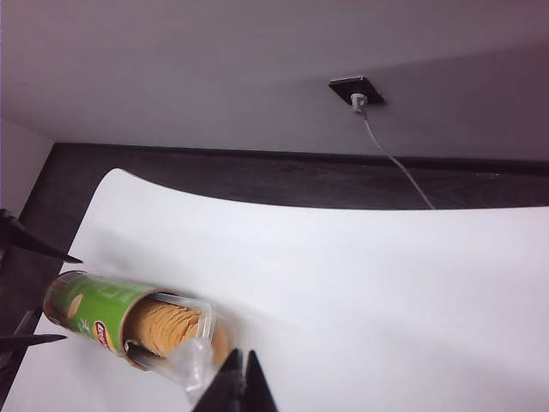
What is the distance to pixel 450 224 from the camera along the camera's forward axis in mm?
251

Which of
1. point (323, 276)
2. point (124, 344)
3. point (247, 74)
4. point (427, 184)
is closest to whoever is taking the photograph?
point (323, 276)

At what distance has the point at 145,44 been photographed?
0.966m

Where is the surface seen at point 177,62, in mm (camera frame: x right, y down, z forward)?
(-261, -363, 998)

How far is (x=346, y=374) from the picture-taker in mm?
263

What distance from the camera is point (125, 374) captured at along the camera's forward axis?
1.387ft

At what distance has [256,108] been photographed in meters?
1.101

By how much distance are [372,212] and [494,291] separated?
0.099 m

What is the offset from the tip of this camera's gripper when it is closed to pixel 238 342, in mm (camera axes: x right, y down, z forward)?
(-26, 81, 242)

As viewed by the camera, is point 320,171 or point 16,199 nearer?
point 320,171

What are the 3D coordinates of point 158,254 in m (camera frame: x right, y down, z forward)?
(-0.147, 0.060, 0.474)

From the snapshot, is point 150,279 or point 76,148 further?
point 76,148

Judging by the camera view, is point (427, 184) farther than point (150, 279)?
Yes

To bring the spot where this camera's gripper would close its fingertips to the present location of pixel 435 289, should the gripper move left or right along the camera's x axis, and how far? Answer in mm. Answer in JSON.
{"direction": "right", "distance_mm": 106}

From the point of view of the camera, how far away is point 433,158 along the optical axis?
996 mm

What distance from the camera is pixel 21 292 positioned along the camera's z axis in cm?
256.7

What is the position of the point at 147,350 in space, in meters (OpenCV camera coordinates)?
(-0.116, 0.128, 0.345)

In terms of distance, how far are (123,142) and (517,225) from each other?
244.1cm

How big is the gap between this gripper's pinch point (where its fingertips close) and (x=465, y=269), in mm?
184

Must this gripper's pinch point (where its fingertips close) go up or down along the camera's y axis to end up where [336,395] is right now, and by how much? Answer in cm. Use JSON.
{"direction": "down", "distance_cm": 9.0}

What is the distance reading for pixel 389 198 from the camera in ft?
3.624

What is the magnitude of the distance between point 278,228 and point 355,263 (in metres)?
0.091

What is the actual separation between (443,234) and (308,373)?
13.6 cm

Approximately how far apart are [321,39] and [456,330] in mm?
590

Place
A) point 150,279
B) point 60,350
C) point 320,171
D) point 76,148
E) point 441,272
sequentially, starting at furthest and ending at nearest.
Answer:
1. point 76,148
2. point 320,171
3. point 60,350
4. point 150,279
5. point 441,272

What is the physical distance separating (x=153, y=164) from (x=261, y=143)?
3.112 feet

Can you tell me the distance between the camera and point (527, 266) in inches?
8.43
